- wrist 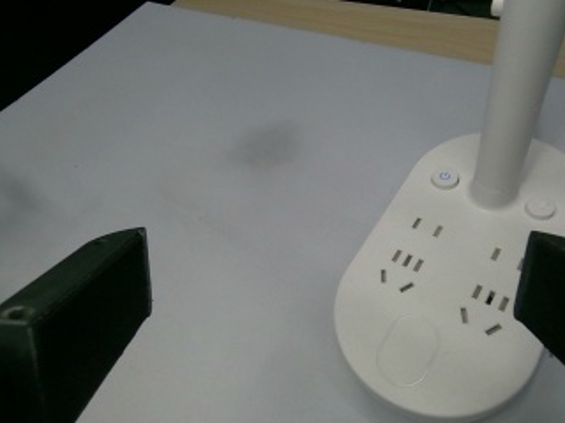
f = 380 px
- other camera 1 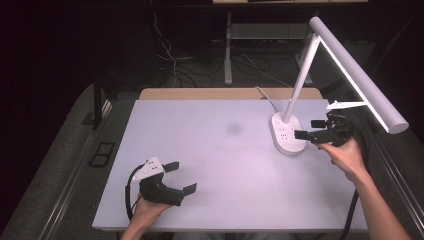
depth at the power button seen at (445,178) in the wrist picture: 0.226 m.
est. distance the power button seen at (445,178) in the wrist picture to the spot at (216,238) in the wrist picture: 0.166 m.
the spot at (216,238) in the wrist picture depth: 0.292 m.
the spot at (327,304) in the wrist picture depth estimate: 0.237 m.
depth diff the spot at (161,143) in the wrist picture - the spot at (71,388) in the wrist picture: 0.318 m.
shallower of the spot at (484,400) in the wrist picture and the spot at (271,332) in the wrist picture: The spot at (484,400) in the wrist picture.
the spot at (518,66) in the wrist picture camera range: 0.142 m.
